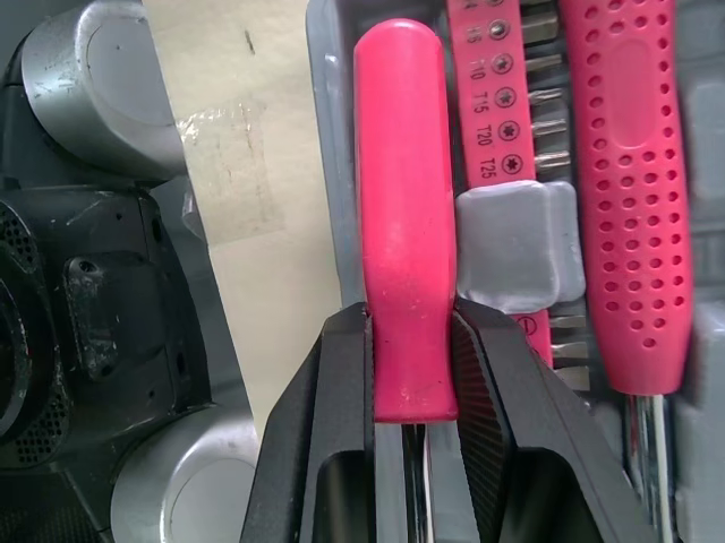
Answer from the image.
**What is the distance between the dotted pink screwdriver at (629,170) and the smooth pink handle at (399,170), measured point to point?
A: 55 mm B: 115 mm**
A

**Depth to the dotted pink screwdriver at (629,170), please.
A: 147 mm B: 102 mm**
B

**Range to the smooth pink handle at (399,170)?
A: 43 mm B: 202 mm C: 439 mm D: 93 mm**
D

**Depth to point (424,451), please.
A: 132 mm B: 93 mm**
B

